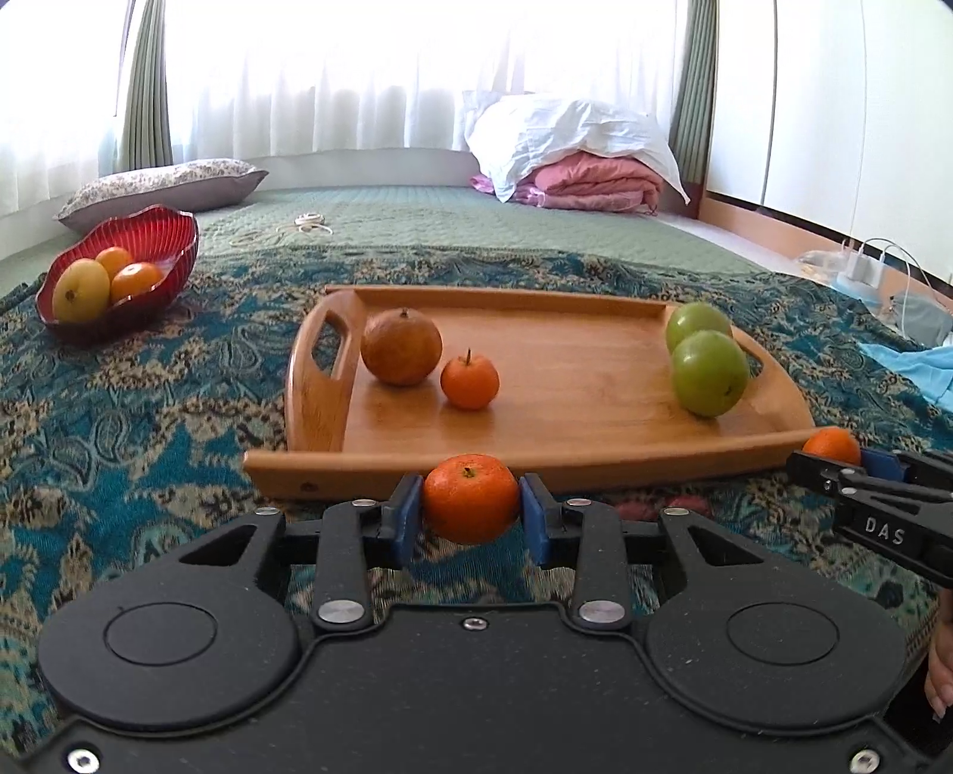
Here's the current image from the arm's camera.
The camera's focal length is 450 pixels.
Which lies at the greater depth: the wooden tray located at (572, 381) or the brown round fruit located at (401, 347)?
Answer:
The wooden tray
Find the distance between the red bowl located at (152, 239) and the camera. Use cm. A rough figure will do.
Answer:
Around 44cm
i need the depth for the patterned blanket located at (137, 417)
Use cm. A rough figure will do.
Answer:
Around 24cm
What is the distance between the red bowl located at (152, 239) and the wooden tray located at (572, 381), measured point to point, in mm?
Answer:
Around 533mm
